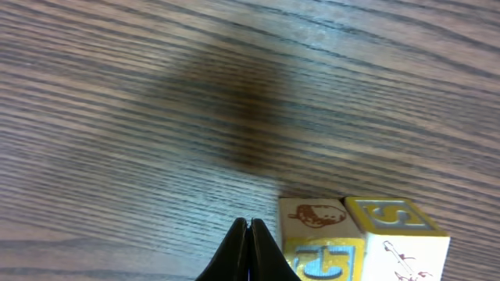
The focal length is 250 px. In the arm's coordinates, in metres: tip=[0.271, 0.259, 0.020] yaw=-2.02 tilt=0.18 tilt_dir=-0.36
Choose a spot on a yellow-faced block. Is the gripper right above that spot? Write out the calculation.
Yellow-faced block: pixel (323, 241)
Spot straight below the gripper: (248, 197)
Error right in the picture ≈ 0.028 m
Error up in the picture ≈ -0.001 m
Picture right, in the arm's axes = (cos(yaw), sin(yaw)) = (cos(-2.02), sin(-2.02)) = (-0.434, -0.901)
Picture up, in the arm's axes = (-sin(yaw), cos(yaw)) = (0.901, -0.434)
Move = error right * picture right + error up * picture up = 0.028 * (-0.434, -0.901) + (-0.001) * (0.901, -0.434) = (-0.013, -0.025) m
New position = tip + move = (0.271, 0.259) + (-0.013, -0.025) = (0.258, 0.234) m
Distance to move = sqrt((-0.013)^2 + (-0.025)^2) = 0.028 m
Lined up (within 0.02 m)? 0.028 >= 0.02, so no
